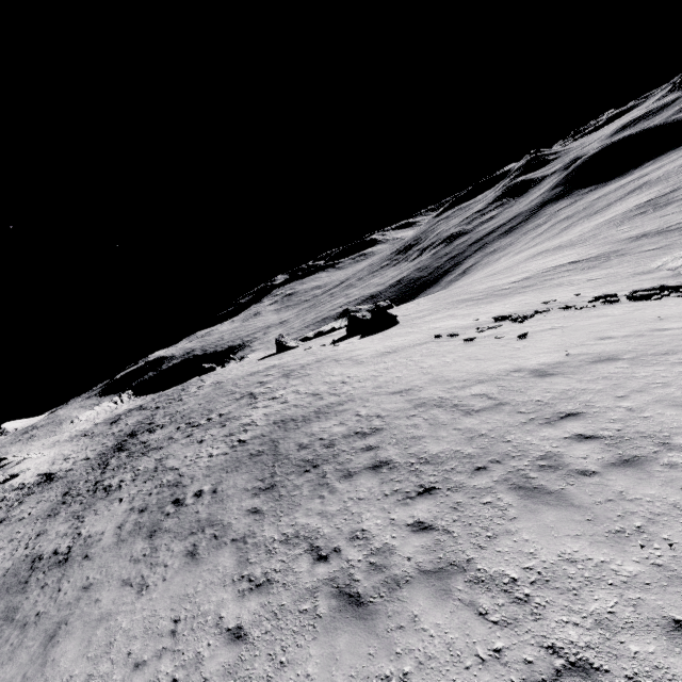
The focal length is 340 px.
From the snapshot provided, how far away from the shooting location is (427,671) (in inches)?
183

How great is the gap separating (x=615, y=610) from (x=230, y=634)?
21.4 feet

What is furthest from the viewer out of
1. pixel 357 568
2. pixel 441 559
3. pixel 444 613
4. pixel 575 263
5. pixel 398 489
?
pixel 575 263

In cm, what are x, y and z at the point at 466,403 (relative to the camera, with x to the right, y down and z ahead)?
(420, 209, 1144)

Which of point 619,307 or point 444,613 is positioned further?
point 619,307

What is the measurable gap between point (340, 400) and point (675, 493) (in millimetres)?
12336

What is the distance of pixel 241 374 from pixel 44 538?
66.3 feet

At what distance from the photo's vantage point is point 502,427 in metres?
9.23

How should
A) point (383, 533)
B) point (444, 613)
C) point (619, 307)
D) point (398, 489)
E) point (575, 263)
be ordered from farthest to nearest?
point (575, 263)
point (619, 307)
point (398, 489)
point (383, 533)
point (444, 613)

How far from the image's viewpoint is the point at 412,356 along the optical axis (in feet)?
64.6

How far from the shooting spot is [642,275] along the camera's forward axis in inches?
1070

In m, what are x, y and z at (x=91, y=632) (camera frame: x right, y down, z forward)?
(-6.38, 7.44, 8.70)

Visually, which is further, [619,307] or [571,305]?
[571,305]

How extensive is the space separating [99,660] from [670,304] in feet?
82.2

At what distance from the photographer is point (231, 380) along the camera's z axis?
34.8 meters

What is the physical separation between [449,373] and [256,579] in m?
10.4

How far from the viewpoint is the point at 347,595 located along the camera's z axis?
6.33 metres

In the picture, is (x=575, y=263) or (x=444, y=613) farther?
(x=575, y=263)

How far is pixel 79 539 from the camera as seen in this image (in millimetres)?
15180

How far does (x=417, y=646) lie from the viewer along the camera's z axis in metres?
5.01

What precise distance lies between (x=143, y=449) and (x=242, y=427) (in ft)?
39.1

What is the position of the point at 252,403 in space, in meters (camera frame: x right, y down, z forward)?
(-6.04, 4.23, 23.14)

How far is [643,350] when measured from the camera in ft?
36.0
